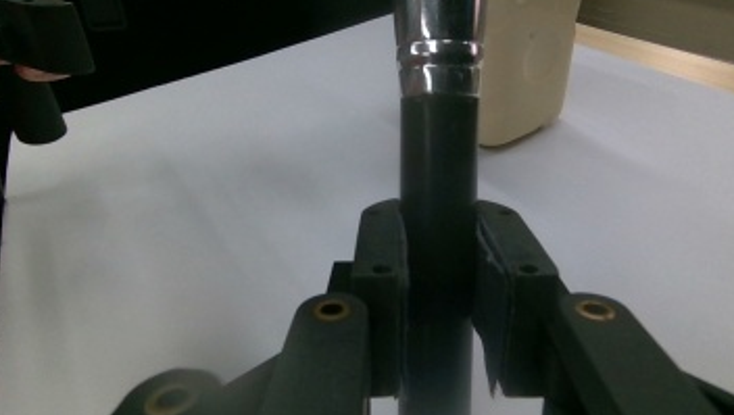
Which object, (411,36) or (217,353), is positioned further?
(217,353)

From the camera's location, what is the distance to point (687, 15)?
1.226m

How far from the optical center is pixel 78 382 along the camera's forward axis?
8.71 inches

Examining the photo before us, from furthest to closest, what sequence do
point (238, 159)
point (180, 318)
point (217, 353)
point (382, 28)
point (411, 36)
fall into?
point (382, 28) > point (238, 159) > point (180, 318) > point (217, 353) > point (411, 36)

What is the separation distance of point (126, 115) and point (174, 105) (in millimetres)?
45

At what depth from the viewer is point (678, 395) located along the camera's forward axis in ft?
0.161

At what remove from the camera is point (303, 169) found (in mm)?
332

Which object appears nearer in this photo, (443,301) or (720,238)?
(443,301)

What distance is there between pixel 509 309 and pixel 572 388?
0.046 ft

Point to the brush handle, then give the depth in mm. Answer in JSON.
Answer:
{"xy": [438, 220], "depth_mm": 78}

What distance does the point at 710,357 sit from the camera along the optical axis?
7.10 inches

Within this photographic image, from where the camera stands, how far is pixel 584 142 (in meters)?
0.309

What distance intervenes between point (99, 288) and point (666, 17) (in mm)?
1561

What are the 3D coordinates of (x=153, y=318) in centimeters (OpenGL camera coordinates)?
(-11.2, -5.8, -24.5)

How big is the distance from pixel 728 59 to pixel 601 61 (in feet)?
3.783

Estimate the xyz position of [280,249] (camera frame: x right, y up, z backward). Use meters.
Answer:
(-0.051, -0.025, -0.271)

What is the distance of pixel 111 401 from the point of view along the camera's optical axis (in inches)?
8.30

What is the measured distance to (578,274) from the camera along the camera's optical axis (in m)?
0.224
